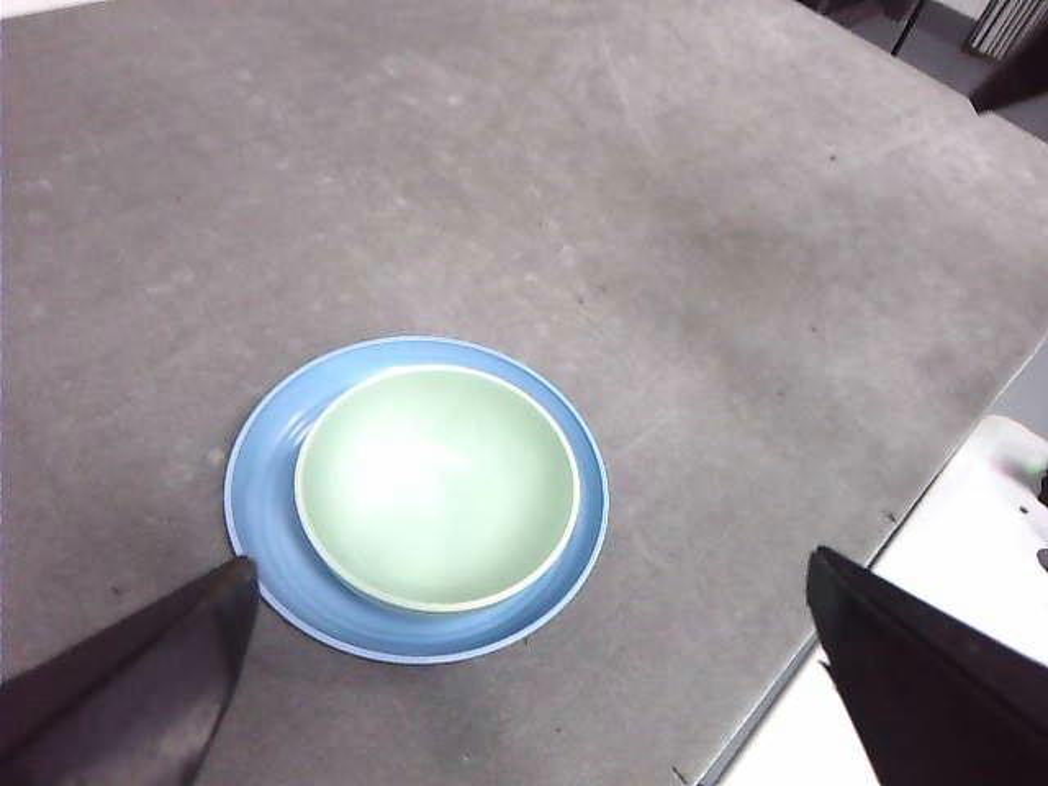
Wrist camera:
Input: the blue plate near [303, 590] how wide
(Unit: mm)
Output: approx. 199 millimetres
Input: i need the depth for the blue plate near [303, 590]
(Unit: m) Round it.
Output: approx. 0.37 metres
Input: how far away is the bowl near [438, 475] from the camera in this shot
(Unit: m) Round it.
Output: approx. 0.42 metres
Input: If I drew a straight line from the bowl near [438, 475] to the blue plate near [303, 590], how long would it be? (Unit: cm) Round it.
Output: approx. 9 centimetres
